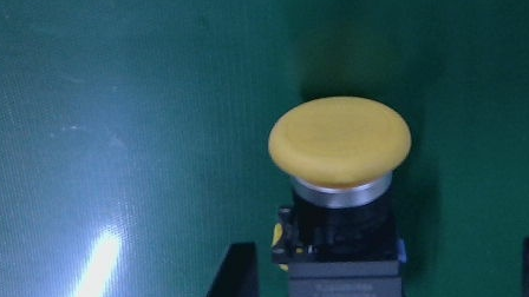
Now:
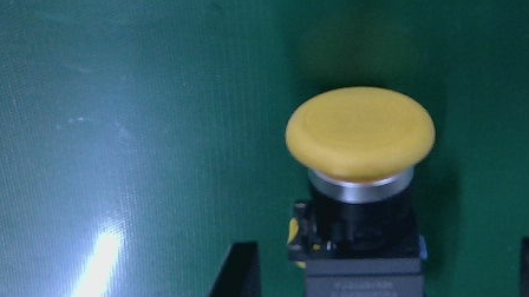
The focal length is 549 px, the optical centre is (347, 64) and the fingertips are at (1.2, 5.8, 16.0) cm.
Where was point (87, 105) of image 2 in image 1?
[80, 114]
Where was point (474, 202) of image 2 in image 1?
[453, 206]
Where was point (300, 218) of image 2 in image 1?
[284, 223]
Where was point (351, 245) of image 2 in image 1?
[331, 249]
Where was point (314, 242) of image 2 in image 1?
[297, 245]
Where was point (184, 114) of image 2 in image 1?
[174, 123]
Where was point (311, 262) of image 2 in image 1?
[293, 265]
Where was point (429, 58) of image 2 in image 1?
[412, 69]
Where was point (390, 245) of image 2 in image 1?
[369, 249]
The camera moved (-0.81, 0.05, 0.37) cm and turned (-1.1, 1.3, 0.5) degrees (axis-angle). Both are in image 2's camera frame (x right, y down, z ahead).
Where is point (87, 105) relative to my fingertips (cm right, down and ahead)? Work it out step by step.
In image 1: (80, 114)
Lens distortion: small
With the camera's turn undone = (80, 114) rotated by (1.1, -1.3, -0.5) degrees = (65, 106)
Disparity in x = 65 − 87 = -22 px
Pixels from centre = 65 − 347 = -282 px
Depth = (focal length × move right − pixels from centre × move ahead) ÷ disparity = (549 × (-0.81) − (-282) × 0.37) ÷ (-22) = (-444.69 − (-104.34)) ÷ (-22) = -340.35 ÷ (-22) = 15.5 cm
Right of the camera = (x − centre x) × depth ÷ focal length = (87 − 347) × 15.5 ÷ 549 = -7.3 cm
Down from the camera = (y − centre y) × depth ÷ focal length = (105 − 64) × 15.5 ÷ 549 = 1.2 cm
From the fingertips = (right, down, depth) − fingertips = (-7.3, 1.2, 15.5) − (1.2, 5.8, 16.0) = (-8.5, -4.6, -0.5) cm
If I closed now, would that point be between the fingertips? no
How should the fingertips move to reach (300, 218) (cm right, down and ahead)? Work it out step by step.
In image 1: (284, 223)
Lens distortion: small
With the camera's turn undone = (284, 223) rotated by (1.1, -1.3, -0.5) degrees = (273, 213)
Disparity in x = 273 − 300 = -27 px
Pixels from centre = 273 − 347 = -74 px
Depth = (focal length × move right − pixels from centre × move ahead) ÷ disparity = (549 × (-0.81) − (-74) × 0.37) ÷ (-27) = (-444.69 − (-27.38)) ÷ (-27) = -417.31 ÷ (-27) = 15.5 cm
Right of the camera = (x − centre x) × depth ÷ focal length = (300 − 347) × 15.5 ÷ 549 = -1.3 cm
Down from the camera = (y − centre y) × depth ÷ focal length = (218 − 64) × 15.5 ÷ 549 = 4.3 cm
From the fingertips = (right, down, depth) − fingertips = (-1.3, 4.3, 15.5) − (1.2, 5.8, 16.0) = (-2.5, -1.5, -0.5) cm
If I closed now, would that point be between the fingertips? maybe
